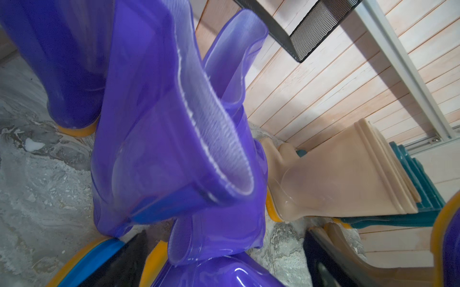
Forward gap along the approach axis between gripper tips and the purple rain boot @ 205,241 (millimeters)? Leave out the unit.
34
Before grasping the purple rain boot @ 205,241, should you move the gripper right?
no
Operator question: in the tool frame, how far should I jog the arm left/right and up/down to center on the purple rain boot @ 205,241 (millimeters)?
left by 19 and down by 54
